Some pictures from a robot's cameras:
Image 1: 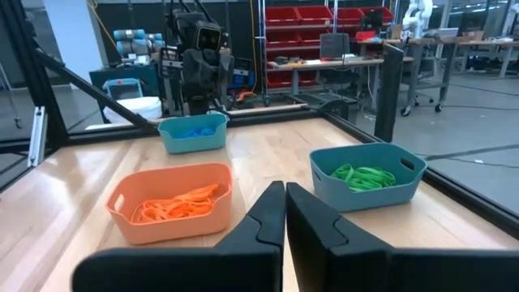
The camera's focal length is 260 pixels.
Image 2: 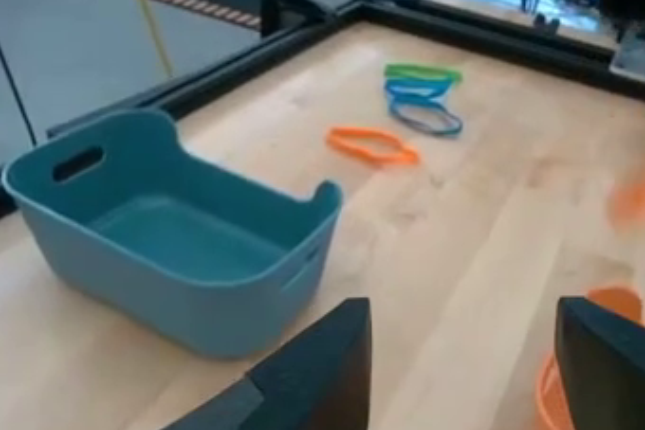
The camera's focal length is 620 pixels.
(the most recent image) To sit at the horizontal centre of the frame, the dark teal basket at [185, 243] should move right.
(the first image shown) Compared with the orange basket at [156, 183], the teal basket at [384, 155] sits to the right in the photo.
